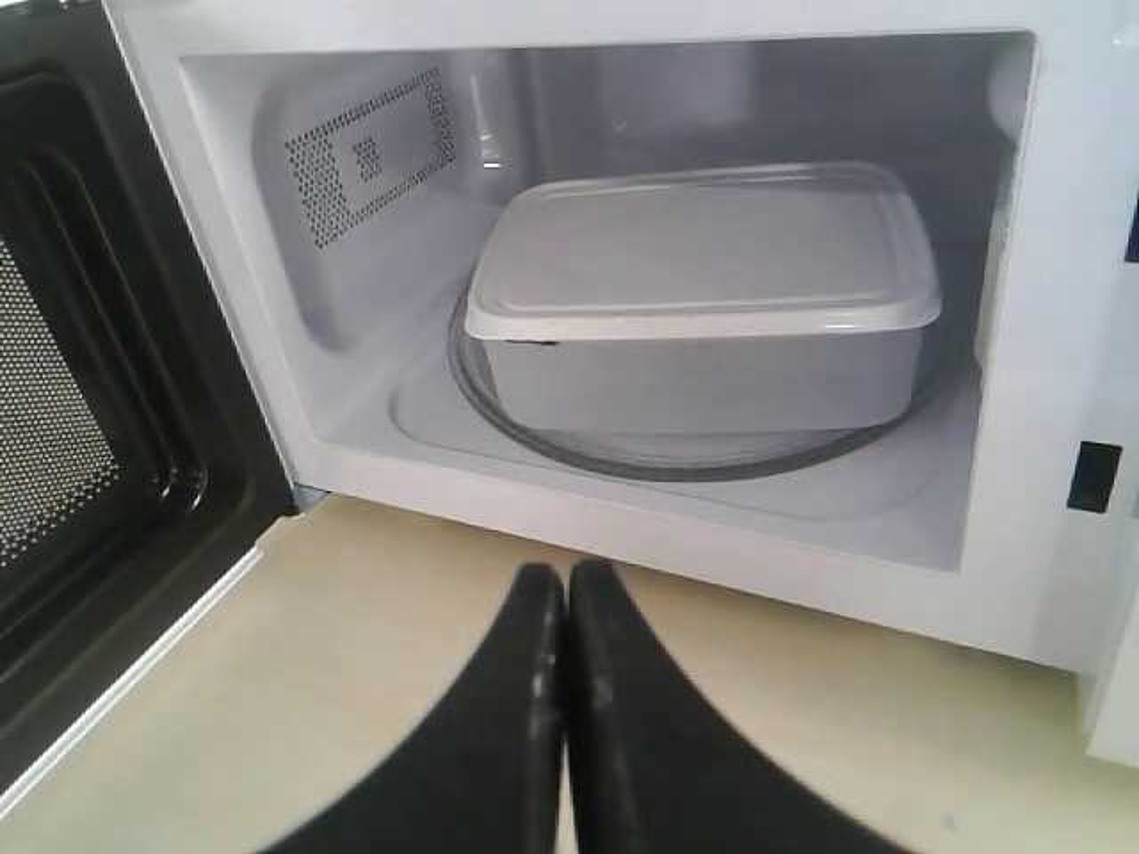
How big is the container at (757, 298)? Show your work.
Actual size ≈ 18.0 cm
Opposite edges: (468, 310), (939, 291)
Apparent size = √((939 - 468)² + (310 - 291)²) = 471 px
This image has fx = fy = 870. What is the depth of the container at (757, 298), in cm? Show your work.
Distance = focal length · actual size / apparent size = 870 · 18.0 / 471 = 33.2 cm
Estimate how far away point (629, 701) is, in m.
0.081
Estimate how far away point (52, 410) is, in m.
0.337
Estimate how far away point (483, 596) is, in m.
0.390
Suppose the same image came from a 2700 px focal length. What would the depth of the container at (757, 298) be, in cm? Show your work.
Distance = focal length · actual size / apparent size = 2700 · 18.0 / 471 = 103.2 cm
